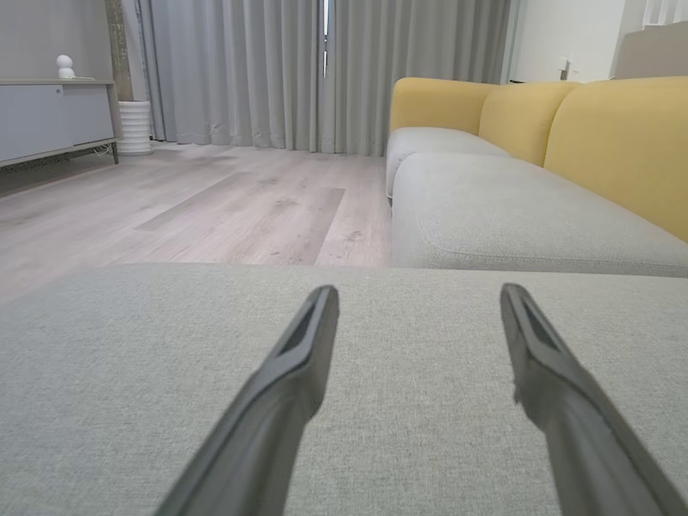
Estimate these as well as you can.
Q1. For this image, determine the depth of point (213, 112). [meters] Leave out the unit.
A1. 3.8

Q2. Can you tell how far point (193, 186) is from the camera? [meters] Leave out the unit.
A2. 2.4

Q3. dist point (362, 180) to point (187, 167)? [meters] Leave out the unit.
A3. 1.1

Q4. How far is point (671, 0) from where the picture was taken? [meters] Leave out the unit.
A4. 1.4

